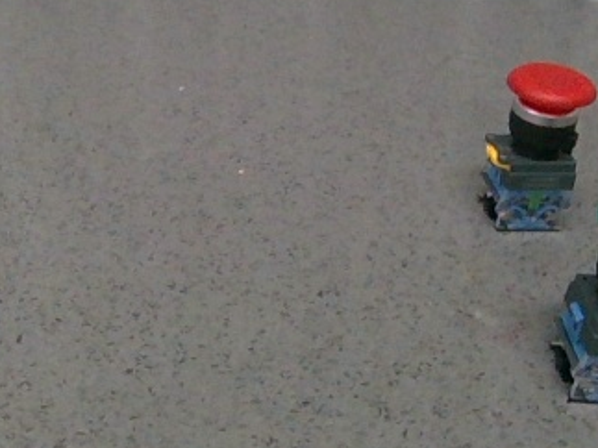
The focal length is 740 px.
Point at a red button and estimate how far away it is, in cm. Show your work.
Pixel: (554, 89)
Opposite edges: (510, 75), (591, 102)
Size in pixels = sqrt((591 - 510)^2 + (102 - 75)^2) = 85 px
Physical size ≈ 3.6 cm
Distance from the camera = focal length * physical size / size in pixels = 740 * 3.6 / 85 = 31.3 cm
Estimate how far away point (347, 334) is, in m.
0.301
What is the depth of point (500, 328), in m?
0.304
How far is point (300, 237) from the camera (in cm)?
35.4
